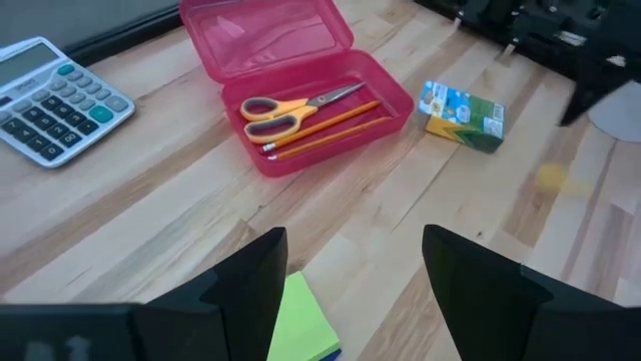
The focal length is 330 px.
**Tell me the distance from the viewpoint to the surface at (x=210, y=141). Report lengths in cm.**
39.7 centimeters

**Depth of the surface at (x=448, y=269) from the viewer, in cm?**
8.8 centimeters

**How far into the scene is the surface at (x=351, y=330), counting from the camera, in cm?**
29.6 centimeters

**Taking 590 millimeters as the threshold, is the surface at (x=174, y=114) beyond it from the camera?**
no

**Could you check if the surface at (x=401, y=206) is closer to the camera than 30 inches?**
yes

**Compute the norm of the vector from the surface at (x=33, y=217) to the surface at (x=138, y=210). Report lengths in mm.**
97 millimeters

